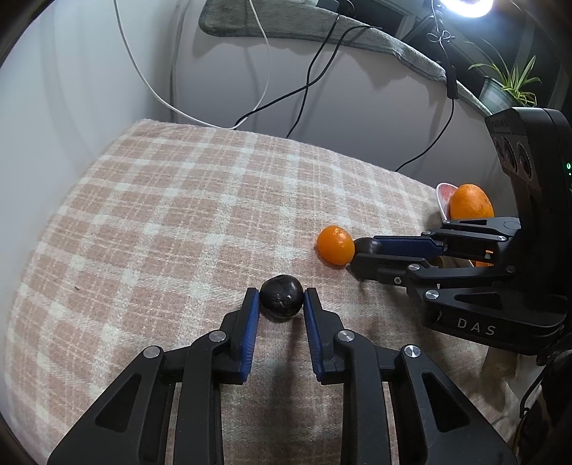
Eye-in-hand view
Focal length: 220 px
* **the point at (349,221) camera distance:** 18 cm
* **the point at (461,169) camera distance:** 40 cm
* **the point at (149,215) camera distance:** 14 cm
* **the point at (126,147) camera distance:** 18 cm
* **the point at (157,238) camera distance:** 13 cm
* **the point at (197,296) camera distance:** 12 cm
